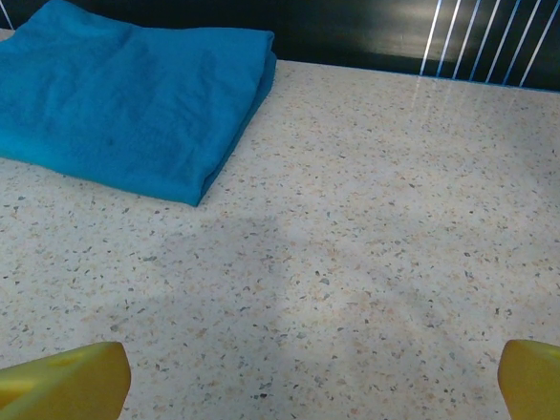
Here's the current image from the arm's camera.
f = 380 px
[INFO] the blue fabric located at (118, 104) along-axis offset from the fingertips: 218 mm.
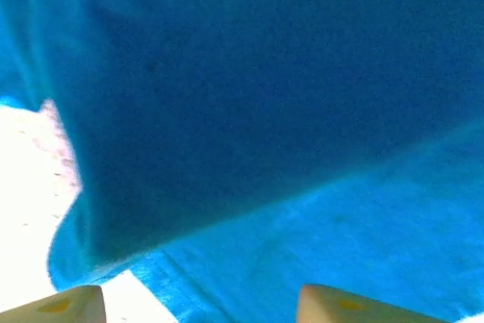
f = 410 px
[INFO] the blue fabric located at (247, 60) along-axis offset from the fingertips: 28 mm.
